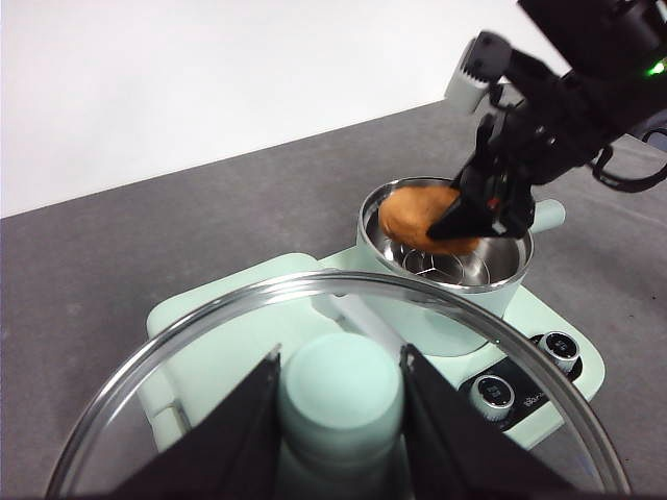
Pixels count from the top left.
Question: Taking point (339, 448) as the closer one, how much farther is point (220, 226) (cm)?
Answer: Point (220, 226) is 52.3 cm farther back.

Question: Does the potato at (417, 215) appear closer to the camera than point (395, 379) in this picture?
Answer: No.

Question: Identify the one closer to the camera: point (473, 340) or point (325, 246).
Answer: Going with point (473, 340).

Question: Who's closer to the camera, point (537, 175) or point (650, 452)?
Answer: Going with point (537, 175).

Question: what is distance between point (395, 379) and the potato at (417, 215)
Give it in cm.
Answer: ~33.3 cm

